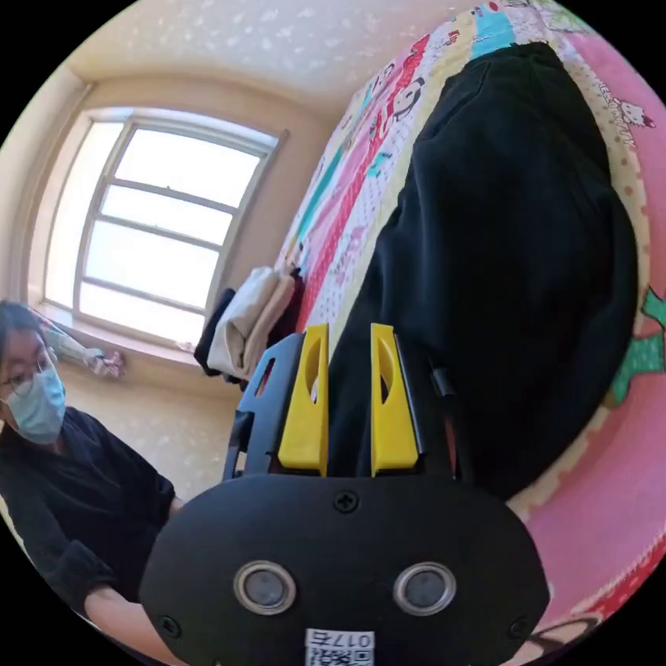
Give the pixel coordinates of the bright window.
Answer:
(165, 223)

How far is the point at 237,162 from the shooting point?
135.7cm

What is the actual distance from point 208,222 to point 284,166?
0.730 meters

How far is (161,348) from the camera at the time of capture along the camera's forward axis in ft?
5.247

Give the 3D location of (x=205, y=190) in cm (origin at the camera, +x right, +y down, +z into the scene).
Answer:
(-101.8, -111.5, 135.4)

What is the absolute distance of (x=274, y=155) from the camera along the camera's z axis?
1225 millimetres

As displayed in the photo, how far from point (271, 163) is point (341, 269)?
1449 mm

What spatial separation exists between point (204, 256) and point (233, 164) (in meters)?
0.782

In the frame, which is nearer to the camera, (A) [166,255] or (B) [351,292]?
(B) [351,292]

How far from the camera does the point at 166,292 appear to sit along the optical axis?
1.534 metres

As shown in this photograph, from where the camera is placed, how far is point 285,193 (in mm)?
1364

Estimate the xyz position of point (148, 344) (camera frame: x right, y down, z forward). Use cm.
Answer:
(-163.2, 9.9, 155.0)

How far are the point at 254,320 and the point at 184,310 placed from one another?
1534 mm

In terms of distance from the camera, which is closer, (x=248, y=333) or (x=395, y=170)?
(x=395, y=170)

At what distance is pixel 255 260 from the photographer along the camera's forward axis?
1500 millimetres

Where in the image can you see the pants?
(517, 263)

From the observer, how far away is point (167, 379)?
161.9 centimetres

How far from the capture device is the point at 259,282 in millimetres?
554

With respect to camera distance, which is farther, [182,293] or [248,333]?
[182,293]
